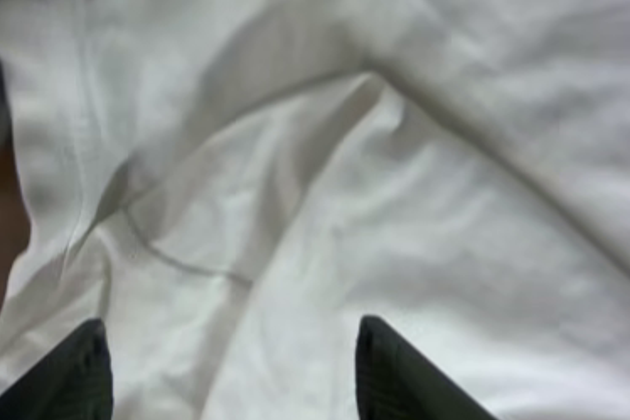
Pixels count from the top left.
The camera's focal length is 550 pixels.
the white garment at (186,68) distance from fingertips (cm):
7
